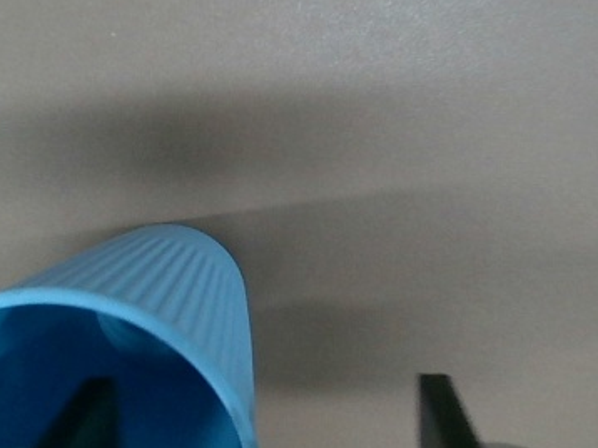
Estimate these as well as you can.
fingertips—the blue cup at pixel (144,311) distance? 5.2 cm.
